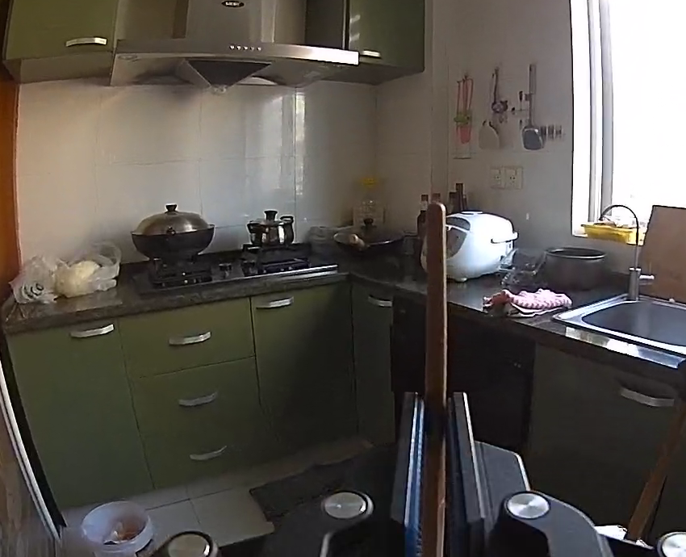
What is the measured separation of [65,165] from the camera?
1793 millimetres

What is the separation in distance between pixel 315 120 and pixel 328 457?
1521 mm

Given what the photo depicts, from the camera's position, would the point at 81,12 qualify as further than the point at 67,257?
No

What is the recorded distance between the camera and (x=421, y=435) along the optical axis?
0.347 feet

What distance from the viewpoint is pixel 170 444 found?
1.639 m

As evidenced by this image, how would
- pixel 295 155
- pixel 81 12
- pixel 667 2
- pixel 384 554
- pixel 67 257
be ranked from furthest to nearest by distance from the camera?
pixel 295 155 > pixel 67 257 > pixel 81 12 > pixel 667 2 > pixel 384 554

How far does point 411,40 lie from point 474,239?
1049 millimetres

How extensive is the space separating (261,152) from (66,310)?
1131mm

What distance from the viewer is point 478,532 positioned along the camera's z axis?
0.235 feet

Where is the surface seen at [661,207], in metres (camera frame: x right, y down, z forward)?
(0.971, -0.227, 1.296)

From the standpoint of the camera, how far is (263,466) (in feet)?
6.097

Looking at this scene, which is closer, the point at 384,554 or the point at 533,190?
the point at 384,554

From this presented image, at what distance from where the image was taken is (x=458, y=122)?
6.633 feet

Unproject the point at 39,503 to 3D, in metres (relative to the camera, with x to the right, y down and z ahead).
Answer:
(-1.048, 0.718, 1.309)

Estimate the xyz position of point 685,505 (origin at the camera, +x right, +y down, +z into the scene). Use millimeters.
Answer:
(676, 471, 754)

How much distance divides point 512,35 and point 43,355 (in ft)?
6.691

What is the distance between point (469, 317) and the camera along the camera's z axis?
4.244ft

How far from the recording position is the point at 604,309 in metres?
1.206

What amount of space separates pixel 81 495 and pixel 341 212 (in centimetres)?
172.0

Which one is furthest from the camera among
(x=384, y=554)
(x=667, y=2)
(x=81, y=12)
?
(x=81, y=12)

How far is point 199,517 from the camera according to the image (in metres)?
1.609

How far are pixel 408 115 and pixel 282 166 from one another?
0.634 metres
